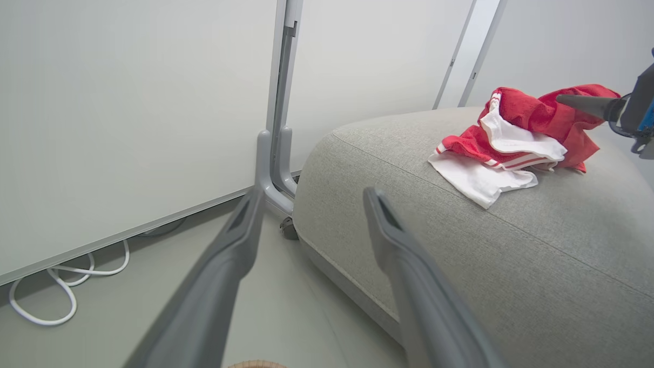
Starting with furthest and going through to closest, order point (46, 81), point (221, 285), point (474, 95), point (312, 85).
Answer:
point (474, 95) → point (312, 85) → point (46, 81) → point (221, 285)

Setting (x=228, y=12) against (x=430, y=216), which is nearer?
(x=430, y=216)

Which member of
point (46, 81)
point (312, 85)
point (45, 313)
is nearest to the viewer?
point (46, 81)

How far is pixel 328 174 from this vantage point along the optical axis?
0.458 m

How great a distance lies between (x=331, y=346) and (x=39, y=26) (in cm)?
65.1

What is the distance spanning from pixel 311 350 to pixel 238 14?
25.30 inches

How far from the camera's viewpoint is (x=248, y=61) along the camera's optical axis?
553mm

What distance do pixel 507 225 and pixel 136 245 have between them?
70.7 centimetres

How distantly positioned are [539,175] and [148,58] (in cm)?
62.6

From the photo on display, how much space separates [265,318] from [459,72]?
1418 millimetres

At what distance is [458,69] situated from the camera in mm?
1332

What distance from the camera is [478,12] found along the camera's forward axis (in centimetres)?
119.0

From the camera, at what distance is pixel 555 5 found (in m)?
0.984

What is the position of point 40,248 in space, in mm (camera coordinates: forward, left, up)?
(412, 482, -110)

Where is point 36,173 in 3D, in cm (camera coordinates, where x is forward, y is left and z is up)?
(36.7, 43.7, 1.6)

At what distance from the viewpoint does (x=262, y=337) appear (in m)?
0.472

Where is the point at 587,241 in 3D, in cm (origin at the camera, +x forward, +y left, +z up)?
(27.6, -28.0, -6.2)

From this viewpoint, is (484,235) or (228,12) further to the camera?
(228,12)

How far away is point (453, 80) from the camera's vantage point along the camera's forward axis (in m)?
1.362

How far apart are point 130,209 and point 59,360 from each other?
0.847 ft

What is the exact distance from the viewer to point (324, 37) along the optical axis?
0.681 meters

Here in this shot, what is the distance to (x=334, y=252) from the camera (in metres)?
0.479

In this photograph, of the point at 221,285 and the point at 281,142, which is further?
the point at 281,142
